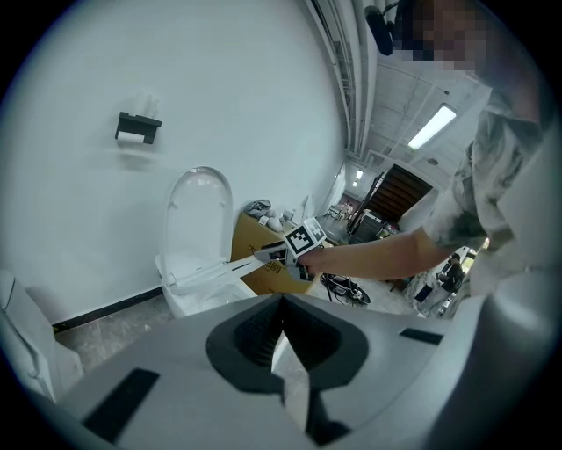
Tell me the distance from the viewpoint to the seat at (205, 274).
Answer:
25.4 inches
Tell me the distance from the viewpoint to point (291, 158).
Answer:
55.9 inches
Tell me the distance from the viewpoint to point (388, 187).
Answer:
135.2 inches
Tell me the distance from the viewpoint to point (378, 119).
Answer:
72.1 inches
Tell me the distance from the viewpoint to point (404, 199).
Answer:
128.3 inches
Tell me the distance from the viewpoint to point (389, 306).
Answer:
70.5 inches
